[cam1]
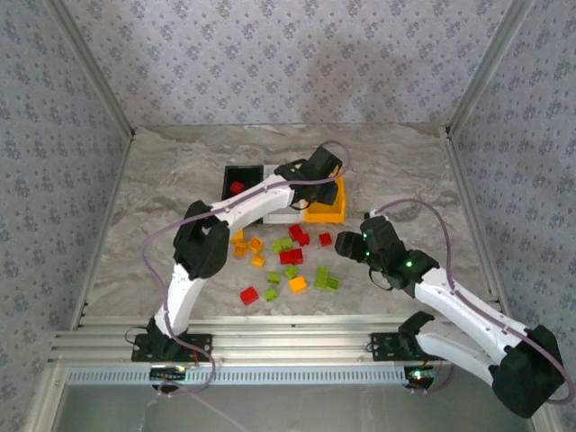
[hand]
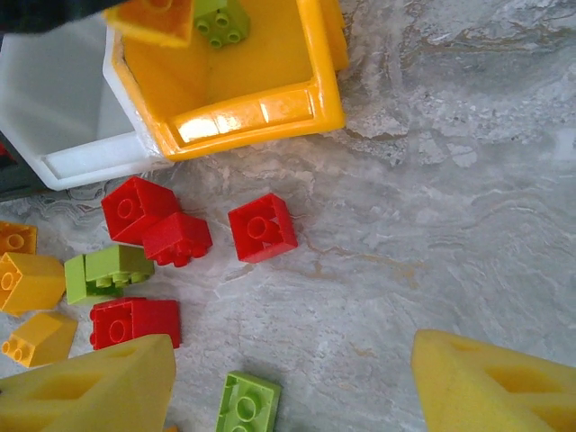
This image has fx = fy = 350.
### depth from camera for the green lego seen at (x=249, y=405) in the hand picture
199 millimeters

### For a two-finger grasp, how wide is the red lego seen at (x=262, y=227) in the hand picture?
37 millimeters

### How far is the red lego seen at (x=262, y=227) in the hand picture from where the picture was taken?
212 millimeters

